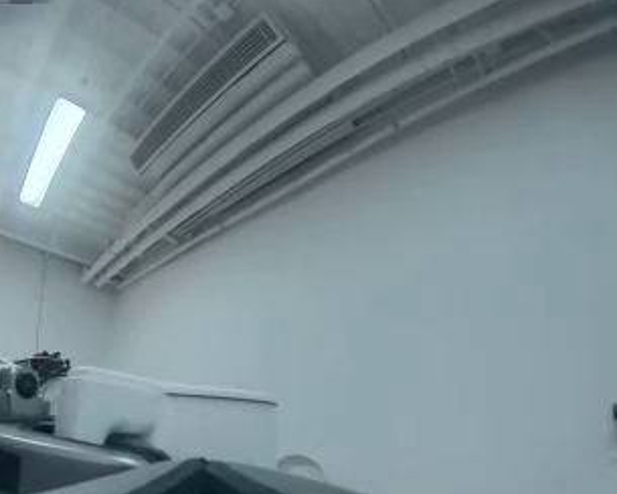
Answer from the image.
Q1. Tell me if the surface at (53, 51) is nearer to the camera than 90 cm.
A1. No

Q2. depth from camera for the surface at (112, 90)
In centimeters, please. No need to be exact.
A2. Looks like 162 cm.

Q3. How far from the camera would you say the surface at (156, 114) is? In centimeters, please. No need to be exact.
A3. Looks like 185 cm.

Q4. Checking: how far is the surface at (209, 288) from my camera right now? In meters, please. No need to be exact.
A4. Its depth is about 2.24 m.

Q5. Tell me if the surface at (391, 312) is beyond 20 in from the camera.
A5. Yes

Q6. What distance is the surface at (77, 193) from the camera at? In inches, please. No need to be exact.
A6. 87 in from the camera.

